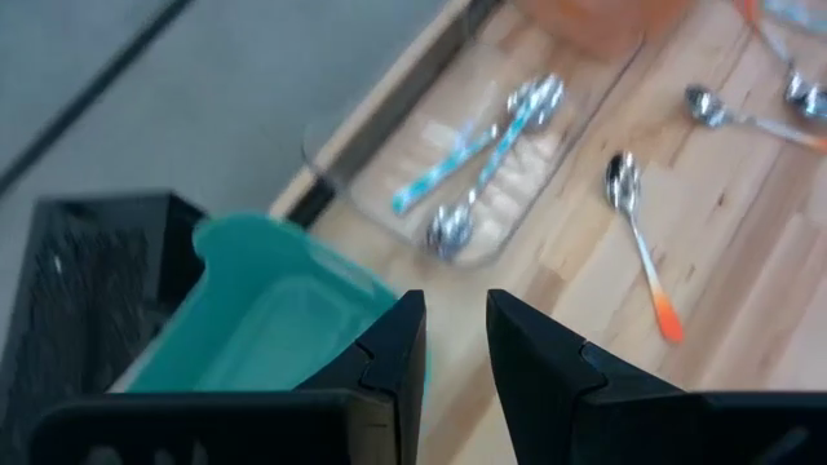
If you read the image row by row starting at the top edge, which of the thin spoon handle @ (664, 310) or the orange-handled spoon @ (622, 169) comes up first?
the orange-handled spoon

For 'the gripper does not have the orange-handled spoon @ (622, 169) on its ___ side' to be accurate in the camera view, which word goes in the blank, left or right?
left

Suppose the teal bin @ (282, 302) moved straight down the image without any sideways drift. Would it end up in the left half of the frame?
yes

